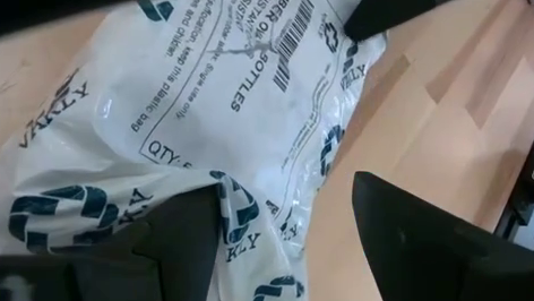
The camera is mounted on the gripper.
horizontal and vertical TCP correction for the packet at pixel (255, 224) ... left 0.011 m, down 0.011 m
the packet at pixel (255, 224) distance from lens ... 0.112 m
